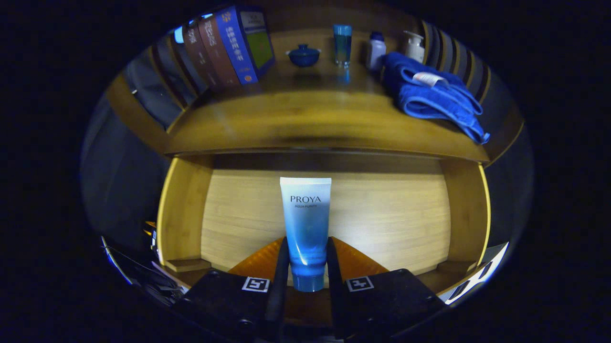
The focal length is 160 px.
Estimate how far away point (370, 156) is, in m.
0.268
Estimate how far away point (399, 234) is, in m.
0.210
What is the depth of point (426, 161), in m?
0.253
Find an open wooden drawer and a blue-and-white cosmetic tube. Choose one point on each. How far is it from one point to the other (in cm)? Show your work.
Open wooden drawer: at (181, 214), depth ≈ 18.9 cm
Blue-and-white cosmetic tube: at (305, 224), depth ≈ 12.3 cm
Gap across the image ≈ 21.2 cm
Depth gap = 18.9 - 12.3 = 6.6 cm
Straight-line distance = √(gap across the image² + depth gap²) = √(21.2² + 6.6²) = 22.2 cm
